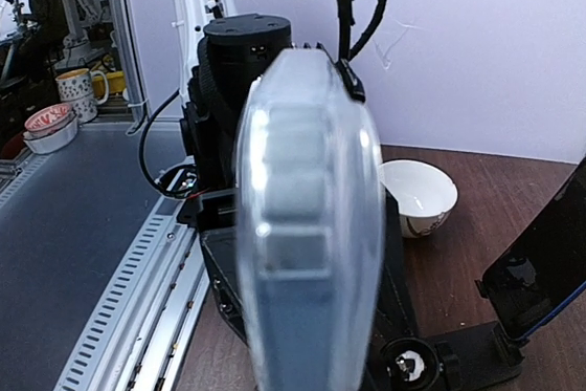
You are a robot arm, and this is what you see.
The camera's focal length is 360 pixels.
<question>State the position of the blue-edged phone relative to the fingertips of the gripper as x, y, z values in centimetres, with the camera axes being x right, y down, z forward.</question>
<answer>(18.6, -0.6, 11.8)</answer>
